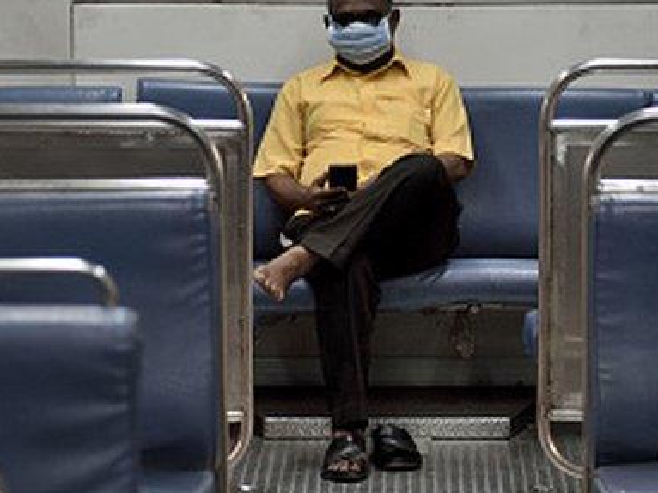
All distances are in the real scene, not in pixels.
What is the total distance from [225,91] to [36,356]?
479 cm

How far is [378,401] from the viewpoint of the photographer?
7.75 m

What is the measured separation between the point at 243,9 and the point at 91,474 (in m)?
5.63

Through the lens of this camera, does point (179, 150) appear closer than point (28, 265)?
No

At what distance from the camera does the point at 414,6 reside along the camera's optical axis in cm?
832

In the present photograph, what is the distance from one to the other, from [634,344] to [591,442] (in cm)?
22

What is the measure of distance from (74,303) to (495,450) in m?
3.08

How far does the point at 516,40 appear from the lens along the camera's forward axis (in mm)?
8314

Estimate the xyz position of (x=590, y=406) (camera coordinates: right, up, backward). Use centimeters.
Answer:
(54, -33, -437)

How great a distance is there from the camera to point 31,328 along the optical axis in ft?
9.29

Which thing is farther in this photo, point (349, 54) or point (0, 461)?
point (349, 54)

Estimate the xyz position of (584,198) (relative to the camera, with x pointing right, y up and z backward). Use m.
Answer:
(0.55, 0.10, -4.55)

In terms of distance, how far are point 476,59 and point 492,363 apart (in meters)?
1.23

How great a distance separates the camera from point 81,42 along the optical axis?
838cm

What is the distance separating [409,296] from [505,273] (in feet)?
1.11

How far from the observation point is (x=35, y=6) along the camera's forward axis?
8378 millimetres

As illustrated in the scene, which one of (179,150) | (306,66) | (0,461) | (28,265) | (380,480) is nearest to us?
(0,461)

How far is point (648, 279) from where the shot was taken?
172 inches

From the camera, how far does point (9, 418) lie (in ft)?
9.28

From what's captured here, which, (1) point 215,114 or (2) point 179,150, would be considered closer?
(2) point 179,150

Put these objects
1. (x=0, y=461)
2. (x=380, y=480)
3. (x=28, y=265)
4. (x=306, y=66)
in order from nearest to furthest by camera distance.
(x=0, y=461) < (x=28, y=265) < (x=380, y=480) < (x=306, y=66)

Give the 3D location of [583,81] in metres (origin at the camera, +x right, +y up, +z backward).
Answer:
(1.00, 0.65, -8.33)

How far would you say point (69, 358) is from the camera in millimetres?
2817
